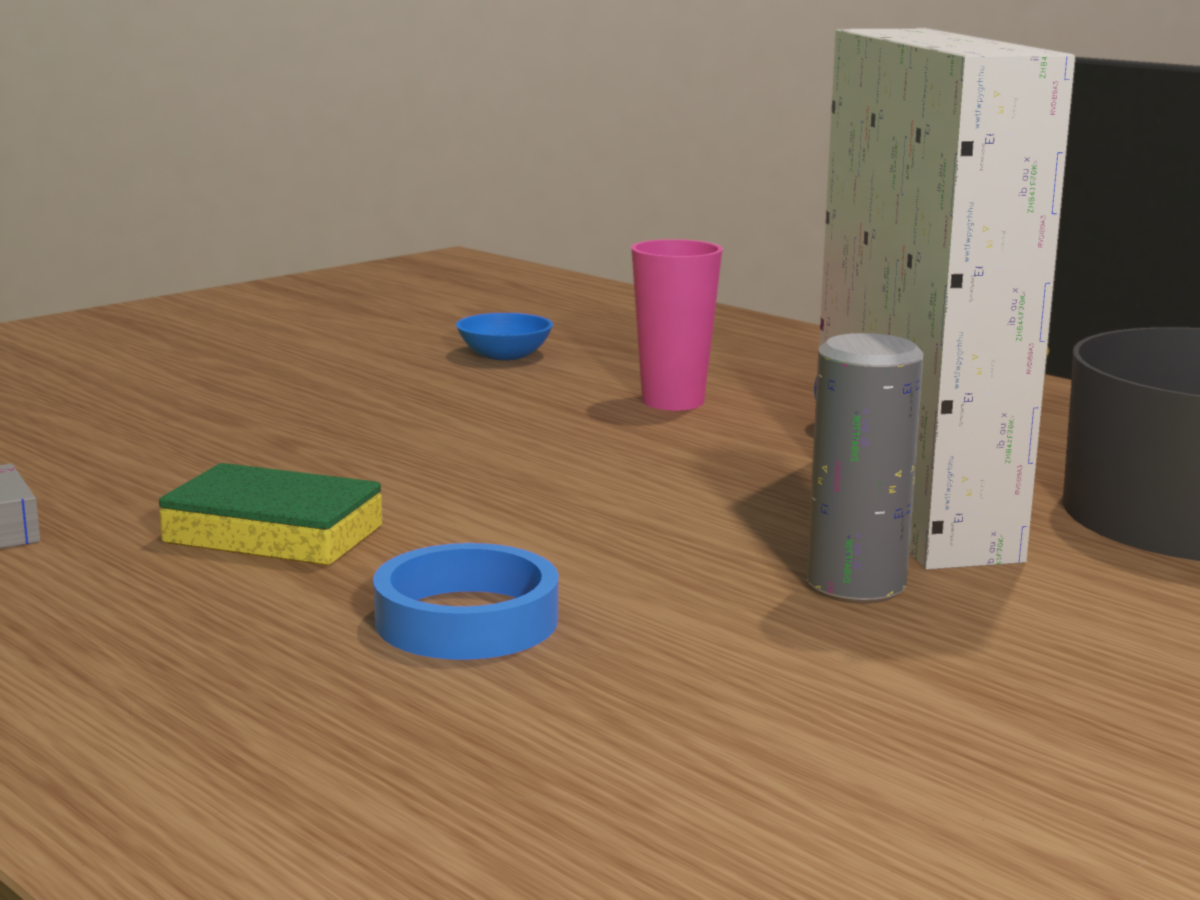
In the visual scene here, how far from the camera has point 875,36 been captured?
0.949m

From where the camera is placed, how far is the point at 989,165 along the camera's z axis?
84.8 centimetres

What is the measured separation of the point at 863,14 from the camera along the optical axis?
3946 millimetres

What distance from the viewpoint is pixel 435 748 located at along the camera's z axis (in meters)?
0.713

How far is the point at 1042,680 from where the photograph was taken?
2.569 feet

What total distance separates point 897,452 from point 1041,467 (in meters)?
0.281

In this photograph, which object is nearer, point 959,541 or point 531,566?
point 531,566

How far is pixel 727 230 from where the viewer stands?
4.029 metres

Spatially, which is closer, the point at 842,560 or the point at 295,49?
the point at 842,560

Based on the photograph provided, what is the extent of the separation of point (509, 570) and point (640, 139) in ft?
10.322

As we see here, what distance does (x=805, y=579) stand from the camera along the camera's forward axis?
0.899 metres

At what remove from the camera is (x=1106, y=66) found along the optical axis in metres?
2.180

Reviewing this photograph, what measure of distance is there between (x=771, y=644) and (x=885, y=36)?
14.39 inches

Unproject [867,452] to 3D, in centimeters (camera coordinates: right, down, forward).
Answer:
(13.5, 0.1, 83.8)

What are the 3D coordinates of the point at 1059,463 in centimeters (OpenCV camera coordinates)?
(30.2, 0.9, 109.4)

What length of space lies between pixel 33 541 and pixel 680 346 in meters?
0.467

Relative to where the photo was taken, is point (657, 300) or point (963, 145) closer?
point (963, 145)
